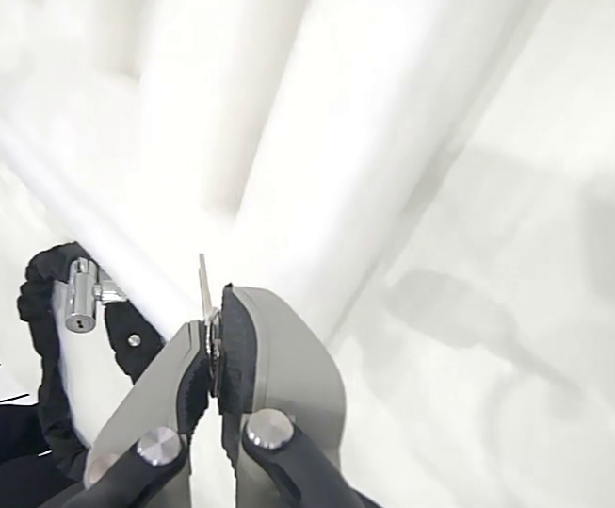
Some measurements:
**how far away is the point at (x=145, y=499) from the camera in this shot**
6.6cm

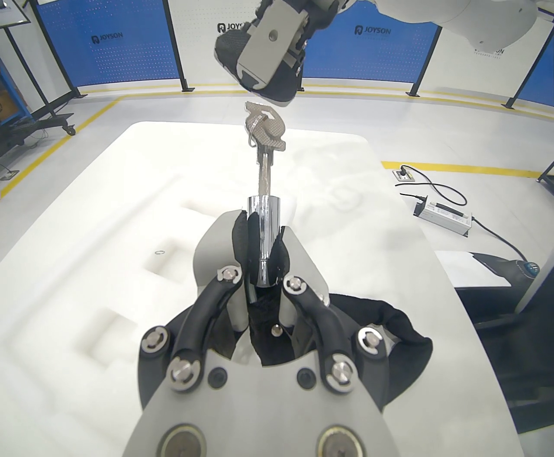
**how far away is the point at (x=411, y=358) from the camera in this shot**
17.9cm

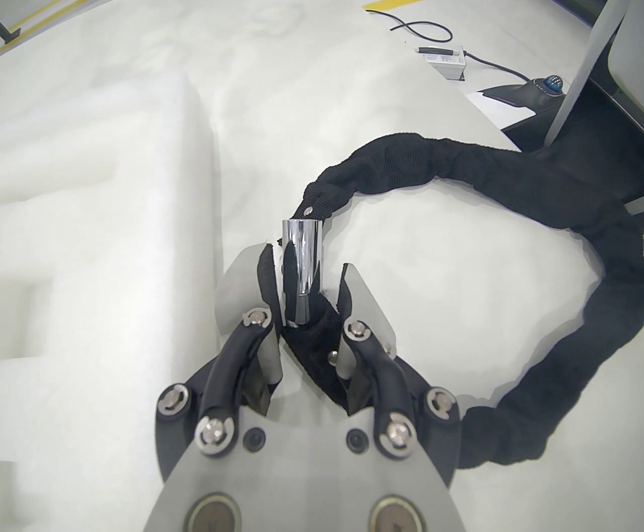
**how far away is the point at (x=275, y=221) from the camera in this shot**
15.6cm

